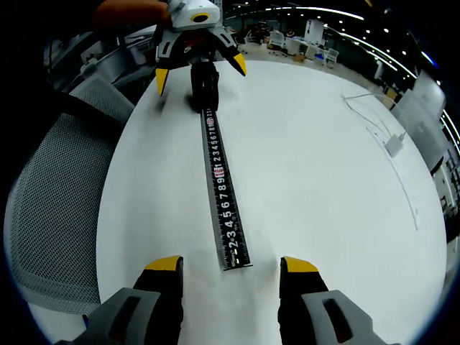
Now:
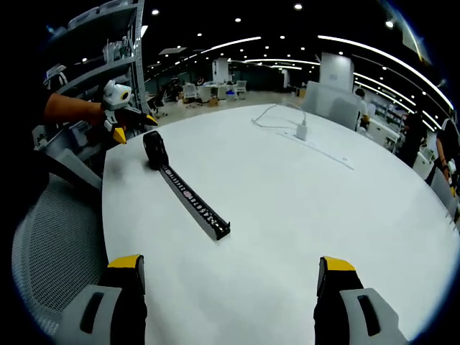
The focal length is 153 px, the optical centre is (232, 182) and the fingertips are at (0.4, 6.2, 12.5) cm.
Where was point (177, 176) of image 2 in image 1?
[219, 134]
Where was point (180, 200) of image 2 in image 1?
[206, 173]
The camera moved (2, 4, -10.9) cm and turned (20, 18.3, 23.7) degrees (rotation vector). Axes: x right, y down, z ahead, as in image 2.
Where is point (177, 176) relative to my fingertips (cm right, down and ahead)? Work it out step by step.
Match in image 1: (219, 134)
Lens distortion: small
With the camera's turn undone = (219, 134) rotated by (-20, -18.3, -23.7) degrees = (160, 206)
Shift in y = 206 - 176 = 30 px
Pixels from centre = 206 - 182 = 24 px
Depth = (focal length × move down - pixels from centre × move ahead) / shift = (153 × 4 - 24 × (-10.9)) / 30 = (612 - (-261.6)) / 30 = 873.6 / 30 = 29.1 cm
Right of the camera ≈ -10.8 cm
Down from the camera ≈ -1.3 cm
From the fingertips = (right, down, depth) - fingertips = (-10.8, -1.3, 29.1) - (0.4, 6.2, 12.5) = (-11.2, -7.5, 16.6) cm
Between the fingers? no
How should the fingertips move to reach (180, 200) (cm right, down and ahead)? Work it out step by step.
Match in image 1: (206, 173)
Lens distortion: small
With the camera's turn undone = (206, 173) rotated by (-20, -18.3, -23.7) degrees = (159, 254)
Shift in y = 254 - 200 = 54 px
Pixels from centre = 254 - 182 = 72 px
Depth = (focal length × move down - pixels from centre × move ahead) / shift = (153 × 4 - 72 × (-10.9)) / 54 = (612 - (-784.8)) / 54 = 1396.8 / 54 = 25.9 cm
Right of the camera ≈ -9.2 cm
Down from the camera ≈ 3.1 cm
From the fingertips = (right, down, depth) - fingertips = (-9.2, 3.1, 25.9) - (0.4, 6.2, 12.5) = (-9.6, -3.1, 13.4) cm
Between the fingers? no
